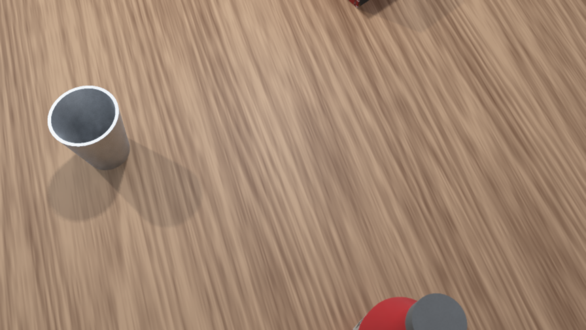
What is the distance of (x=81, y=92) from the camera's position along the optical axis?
519 millimetres

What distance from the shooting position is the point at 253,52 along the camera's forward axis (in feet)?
2.078

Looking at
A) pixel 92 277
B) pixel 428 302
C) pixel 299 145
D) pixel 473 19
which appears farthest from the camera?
pixel 473 19

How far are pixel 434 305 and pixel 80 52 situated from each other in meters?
0.530

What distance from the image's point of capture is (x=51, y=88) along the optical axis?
1.992 feet

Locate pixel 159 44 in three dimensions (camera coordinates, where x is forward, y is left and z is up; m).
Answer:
(0.636, 0.166, 0.149)

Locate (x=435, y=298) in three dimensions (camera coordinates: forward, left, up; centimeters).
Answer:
(28.4, -7.9, -7.3)

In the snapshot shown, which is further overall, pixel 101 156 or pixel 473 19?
pixel 473 19

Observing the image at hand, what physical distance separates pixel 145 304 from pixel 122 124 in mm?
183

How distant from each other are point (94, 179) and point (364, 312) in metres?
0.319

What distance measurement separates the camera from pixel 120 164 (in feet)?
1.853

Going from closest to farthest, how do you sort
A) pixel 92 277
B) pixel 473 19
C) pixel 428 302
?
pixel 428 302, pixel 92 277, pixel 473 19

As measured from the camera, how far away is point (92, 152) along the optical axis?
0.509 meters

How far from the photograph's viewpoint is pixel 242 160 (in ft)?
1.875

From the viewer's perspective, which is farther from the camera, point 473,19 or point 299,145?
point 473,19

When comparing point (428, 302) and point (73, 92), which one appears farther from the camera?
point (73, 92)

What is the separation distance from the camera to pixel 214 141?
581 millimetres

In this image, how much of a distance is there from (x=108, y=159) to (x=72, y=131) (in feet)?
0.159

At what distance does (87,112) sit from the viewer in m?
0.544

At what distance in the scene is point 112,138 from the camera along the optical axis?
0.508 metres

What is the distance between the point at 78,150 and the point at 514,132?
473mm

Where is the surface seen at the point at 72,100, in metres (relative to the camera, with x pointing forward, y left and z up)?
(0.521, 0.224, 0.065)

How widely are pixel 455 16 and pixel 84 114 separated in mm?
467
